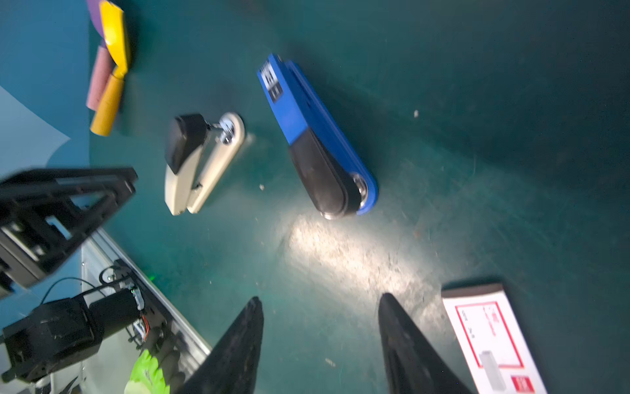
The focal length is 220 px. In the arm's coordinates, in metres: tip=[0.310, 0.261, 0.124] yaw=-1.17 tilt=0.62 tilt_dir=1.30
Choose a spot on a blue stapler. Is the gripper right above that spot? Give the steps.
Blue stapler: pixel (340, 184)
Where the gripper would land: (378, 229)
Gap right in the picture ≈ -0.013 m
Gap up in the picture ≈ 0.044 m
Picture right, in the arm's axes = (cos(yaw), sin(yaw)) = (cos(-1.17), sin(-1.17)) = (0.390, -0.921)
Picture up, in the arm's axes = (-sin(yaw), cos(yaw)) = (0.921, 0.390)
Move = gap right × picture right + gap up × picture up = -0.013 × (0.390, -0.921) + 0.044 × (0.921, 0.390) = (0.035, 0.029) m
Target = tip + move = (0.310, 0.261) + (0.035, 0.029) = (0.345, 0.290) m
Distance to move = √(0.035² + 0.029²) = 0.045 m
Lined up (within 0.02 m)? 0.045 ≥ 0.02, so no
